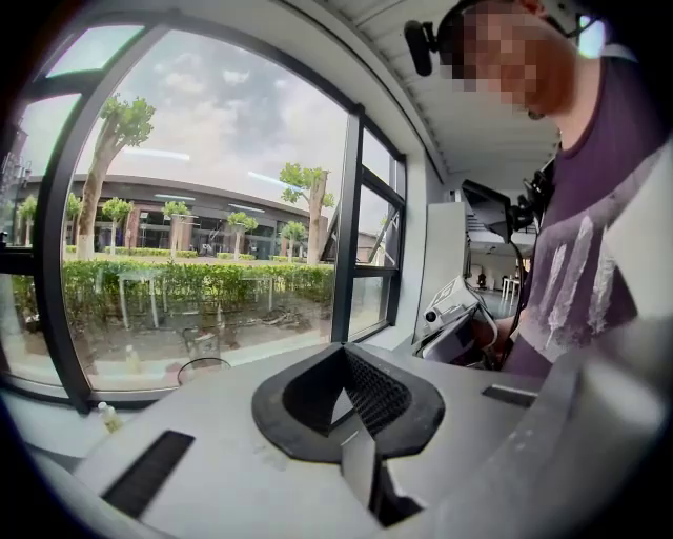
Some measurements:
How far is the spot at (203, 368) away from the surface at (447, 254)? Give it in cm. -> It's about 202.3 centimeters.
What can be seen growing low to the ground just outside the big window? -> A green hedge
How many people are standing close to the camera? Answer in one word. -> One
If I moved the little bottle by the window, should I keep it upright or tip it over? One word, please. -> Upright
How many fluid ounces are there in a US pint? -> There are 16 US fluid ounces in a US pint.
